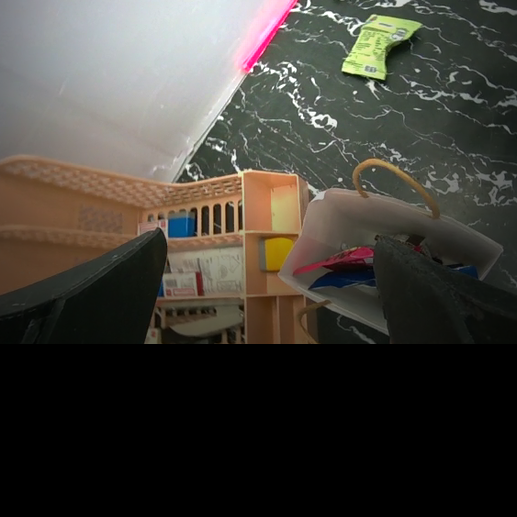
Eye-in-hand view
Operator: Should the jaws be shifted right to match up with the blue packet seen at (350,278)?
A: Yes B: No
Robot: A
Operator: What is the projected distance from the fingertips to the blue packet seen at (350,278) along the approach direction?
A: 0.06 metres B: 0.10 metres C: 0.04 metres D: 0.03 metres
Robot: A
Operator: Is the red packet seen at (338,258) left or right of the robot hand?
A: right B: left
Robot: A
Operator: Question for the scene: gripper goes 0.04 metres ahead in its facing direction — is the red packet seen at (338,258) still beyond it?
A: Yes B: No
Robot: A
